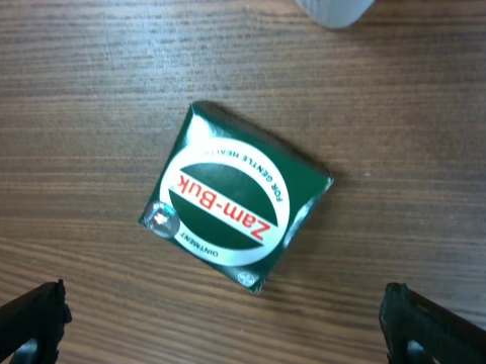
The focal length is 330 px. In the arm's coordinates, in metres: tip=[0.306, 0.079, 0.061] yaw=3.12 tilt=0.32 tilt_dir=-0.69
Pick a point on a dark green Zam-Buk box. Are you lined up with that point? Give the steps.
Dark green Zam-Buk box: pixel (239, 191)
Spot straight below the gripper: (250, 238)
Offset right in the image ≈ -0.004 m
Offset up in the image ≈ 0.020 m
Image right, in the arm's axes = (cos(yaw), sin(yaw)) = (cos(3.12), sin(3.12)) = (-1.000, 0.022)
Image up, in the arm's axes = (-sin(yaw), cos(yaw)) = (-0.022, -1.000)
Move = offset right · image right + offset up · image up = -0.004 · (-1.000, 0.022) + 0.020 · (-0.022, -1.000) = (0.004, -0.020) m
Target = tip + move = (0.306, 0.079) + (0.004, -0.020) = (0.310, 0.059) m
Length of the move = √(0.004² + (-0.020)²) = 0.02040 m
Lined up (within 0.02 m)? 0.02040 ≥ 0.02, so no
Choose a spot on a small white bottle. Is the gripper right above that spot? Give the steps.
Small white bottle: pixel (336, 14)
Spot straight below the gripper: (250, 238)
Offset right in the image ≈ 0.028 m
Offset up in the image ≈ 0.090 m
Image right, in the arm's axes = (cos(yaw), sin(yaw)) = (cos(3.12), sin(3.12)) = (-1.000, 0.022)
Image up, in the arm's axes = (-sin(yaw), cos(yaw)) = (-0.022, -1.000)
Move = offset right · image right + offset up · image up = 0.028 · (-1.000, 0.022) + 0.090 · (-0.022, -1.000) = (-0.030, -0.089) m
Target = tip + move = (0.306, 0.079) + (-0.030, -0.089) = (0.276, -0.010) m
Length of the move = √((-0.030)² + (-0.089)²) = 0.094 m
Lined up (within 0.02 m)? 0.094 ≥ 0.02, so no
